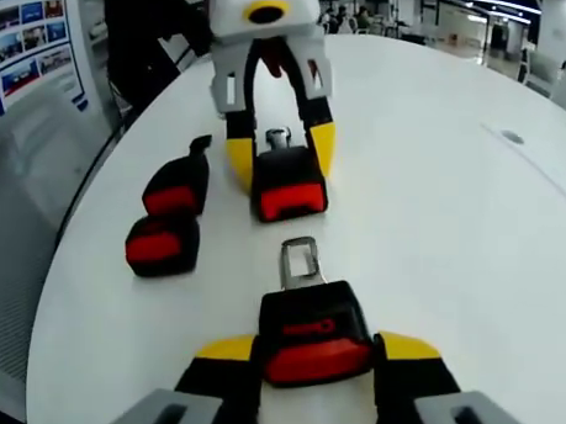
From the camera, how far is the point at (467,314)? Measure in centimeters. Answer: 11.3
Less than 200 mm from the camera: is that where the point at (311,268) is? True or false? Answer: true
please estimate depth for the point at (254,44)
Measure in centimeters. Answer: 17.9
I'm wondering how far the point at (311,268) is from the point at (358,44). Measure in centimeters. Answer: 110.6
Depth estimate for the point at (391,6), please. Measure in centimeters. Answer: 391.5
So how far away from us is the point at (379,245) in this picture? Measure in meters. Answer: 0.161
